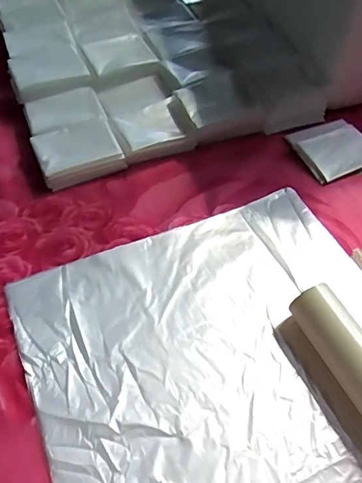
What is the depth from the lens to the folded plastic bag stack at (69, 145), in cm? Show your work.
Edges: (59, 93), (87, 180)
Real size parallel to the image plane ≈ 10.3 cm
Size in pixels = sqrt((87 - 59)^2 + (180 - 93)^2) = 91 px
Focal length ≈ 440 px
Depth = focal length * real size / size in pixels = 440 * 10.3 / 91 = 49.8 cm
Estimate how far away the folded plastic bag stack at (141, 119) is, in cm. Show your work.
Edges: (133, 80), (165, 155)
Real size parallel to the image plane ≈ 9.7 cm
Size in pixels = sqrt((165 - 133)^2 + (155 - 80)^2) = 82 px
Depth = focal length * real size / size in pixels = 440 * 9.7 / 82 = 52.0 cm
